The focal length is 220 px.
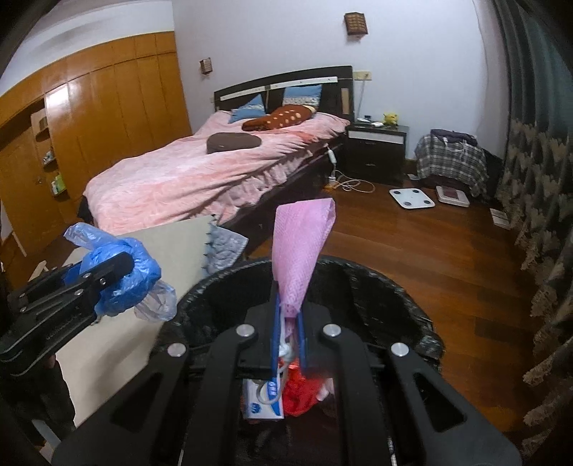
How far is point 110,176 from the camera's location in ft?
4.031

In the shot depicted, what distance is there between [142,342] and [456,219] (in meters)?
1.663

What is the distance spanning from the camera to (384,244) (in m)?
1.100

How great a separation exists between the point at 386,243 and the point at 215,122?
224.7cm

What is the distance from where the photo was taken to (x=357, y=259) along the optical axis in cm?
104.8

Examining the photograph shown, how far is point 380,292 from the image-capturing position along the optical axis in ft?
0.951

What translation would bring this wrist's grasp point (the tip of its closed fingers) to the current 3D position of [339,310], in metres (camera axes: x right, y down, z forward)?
(0.084, 0.088, 0.211)

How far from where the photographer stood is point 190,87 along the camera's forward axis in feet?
8.805

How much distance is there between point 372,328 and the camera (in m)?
0.294

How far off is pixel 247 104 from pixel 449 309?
258.2cm

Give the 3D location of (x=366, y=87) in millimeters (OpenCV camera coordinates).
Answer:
(717, -1345, 1576)

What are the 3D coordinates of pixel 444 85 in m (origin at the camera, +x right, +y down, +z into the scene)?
(1.319, -1.251, 1.146)

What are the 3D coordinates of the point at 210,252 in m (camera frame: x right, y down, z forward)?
(-0.172, 0.038, 0.468)

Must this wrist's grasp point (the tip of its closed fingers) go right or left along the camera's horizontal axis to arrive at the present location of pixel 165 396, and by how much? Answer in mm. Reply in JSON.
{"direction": "left", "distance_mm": 37}

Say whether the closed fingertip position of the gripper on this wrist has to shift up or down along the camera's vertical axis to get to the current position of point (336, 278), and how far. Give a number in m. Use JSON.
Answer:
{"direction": "down", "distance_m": 0.032}

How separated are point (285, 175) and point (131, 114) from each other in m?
2.852

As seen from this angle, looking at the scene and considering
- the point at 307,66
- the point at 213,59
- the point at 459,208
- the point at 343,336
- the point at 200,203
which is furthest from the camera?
the point at 213,59

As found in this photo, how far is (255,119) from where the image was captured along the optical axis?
158.0cm

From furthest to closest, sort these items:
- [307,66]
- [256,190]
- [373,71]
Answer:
[307,66]
[373,71]
[256,190]

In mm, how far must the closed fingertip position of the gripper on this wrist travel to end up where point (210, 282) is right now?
219

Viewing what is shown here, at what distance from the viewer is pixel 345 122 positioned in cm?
176.7

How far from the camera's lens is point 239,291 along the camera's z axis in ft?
1.113

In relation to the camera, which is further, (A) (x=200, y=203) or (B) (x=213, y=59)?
(B) (x=213, y=59)

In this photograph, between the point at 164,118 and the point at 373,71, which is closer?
the point at 373,71

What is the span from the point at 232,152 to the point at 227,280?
2.826ft

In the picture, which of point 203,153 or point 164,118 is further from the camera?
point 164,118

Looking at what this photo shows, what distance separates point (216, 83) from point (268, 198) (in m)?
2.448
